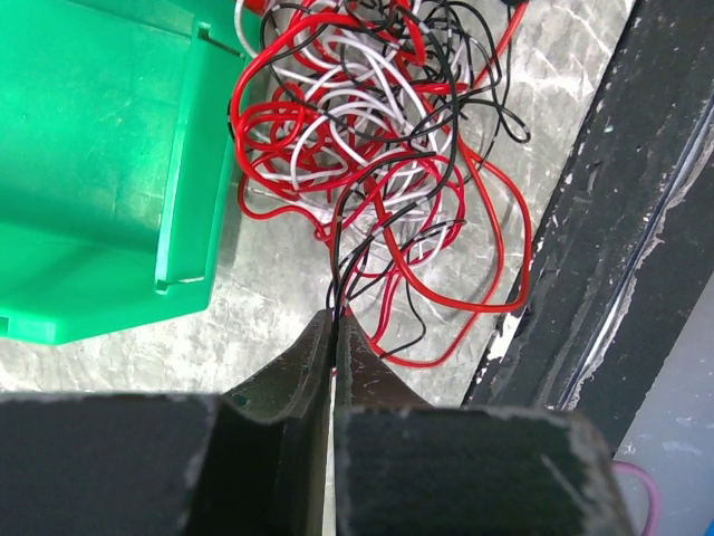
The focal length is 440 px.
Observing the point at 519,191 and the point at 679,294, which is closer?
the point at 519,191

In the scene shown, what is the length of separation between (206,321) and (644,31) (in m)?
0.264

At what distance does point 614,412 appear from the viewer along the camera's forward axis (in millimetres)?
280

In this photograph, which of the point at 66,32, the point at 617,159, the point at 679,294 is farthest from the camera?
the point at 679,294

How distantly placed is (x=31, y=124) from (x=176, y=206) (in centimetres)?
8.3

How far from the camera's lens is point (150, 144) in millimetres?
193

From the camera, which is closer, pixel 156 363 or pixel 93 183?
pixel 93 183

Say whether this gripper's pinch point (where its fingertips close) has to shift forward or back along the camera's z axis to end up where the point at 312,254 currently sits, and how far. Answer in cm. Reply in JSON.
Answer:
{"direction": "forward", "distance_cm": 7.3}

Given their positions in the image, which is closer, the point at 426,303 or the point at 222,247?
the point at 222,247

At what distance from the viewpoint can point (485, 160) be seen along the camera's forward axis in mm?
220

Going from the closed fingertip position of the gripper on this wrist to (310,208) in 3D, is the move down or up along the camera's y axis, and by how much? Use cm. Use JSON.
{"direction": "up", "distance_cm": 4.7}

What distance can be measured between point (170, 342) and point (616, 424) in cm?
28.1

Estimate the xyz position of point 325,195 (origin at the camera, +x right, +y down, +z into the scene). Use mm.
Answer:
(-14, -35, 204)

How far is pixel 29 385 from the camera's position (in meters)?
0.218

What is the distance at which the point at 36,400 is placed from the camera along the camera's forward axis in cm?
3.5

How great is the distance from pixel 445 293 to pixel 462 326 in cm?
2.4

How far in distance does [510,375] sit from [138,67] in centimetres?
25.1

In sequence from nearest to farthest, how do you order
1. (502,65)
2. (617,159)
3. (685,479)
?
(502,65)
(617,159)
(685,479)

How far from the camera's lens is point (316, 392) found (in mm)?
82

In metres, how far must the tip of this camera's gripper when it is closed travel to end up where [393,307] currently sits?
0.093

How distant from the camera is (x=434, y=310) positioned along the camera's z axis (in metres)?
0.243

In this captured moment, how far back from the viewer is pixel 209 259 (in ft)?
0.600

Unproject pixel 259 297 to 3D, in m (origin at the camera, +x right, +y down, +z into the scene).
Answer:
(-0.049, 0.014, 0.224)

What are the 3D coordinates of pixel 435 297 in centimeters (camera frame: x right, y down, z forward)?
(4.0, 1.3, 22.0)

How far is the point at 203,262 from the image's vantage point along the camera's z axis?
0.596 ft

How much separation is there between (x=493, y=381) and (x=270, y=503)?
0.232 m

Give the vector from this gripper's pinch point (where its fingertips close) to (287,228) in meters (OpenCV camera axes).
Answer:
(-0.028, -0.039, 0.067)
